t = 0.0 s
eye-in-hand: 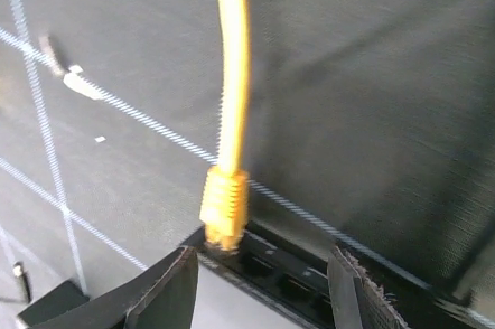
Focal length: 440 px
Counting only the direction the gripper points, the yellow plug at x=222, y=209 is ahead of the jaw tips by 0.7 centimetres.
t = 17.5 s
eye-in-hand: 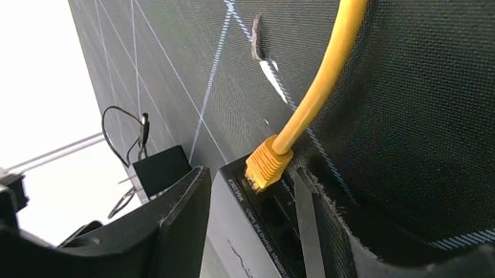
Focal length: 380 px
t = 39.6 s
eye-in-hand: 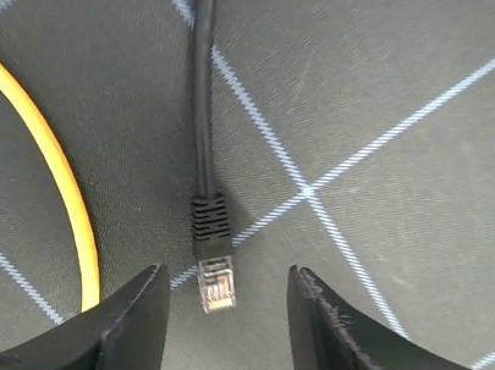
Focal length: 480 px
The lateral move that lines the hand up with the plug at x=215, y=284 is 0.4 centimetres to the left.
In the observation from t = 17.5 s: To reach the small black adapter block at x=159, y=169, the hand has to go left.
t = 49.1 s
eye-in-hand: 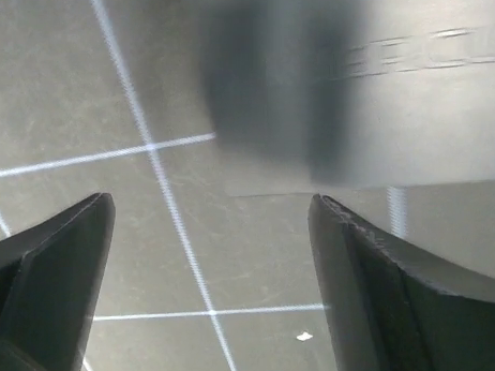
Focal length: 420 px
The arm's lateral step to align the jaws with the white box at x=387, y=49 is 5.7 centimetres to the right.
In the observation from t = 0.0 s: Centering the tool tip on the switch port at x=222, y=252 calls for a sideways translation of 1.5 centimetres to the left.
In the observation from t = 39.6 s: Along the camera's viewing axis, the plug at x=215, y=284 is 17.4 centimetres out.
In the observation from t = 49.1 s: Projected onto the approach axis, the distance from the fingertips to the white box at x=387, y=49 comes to 3.0 centimetres.
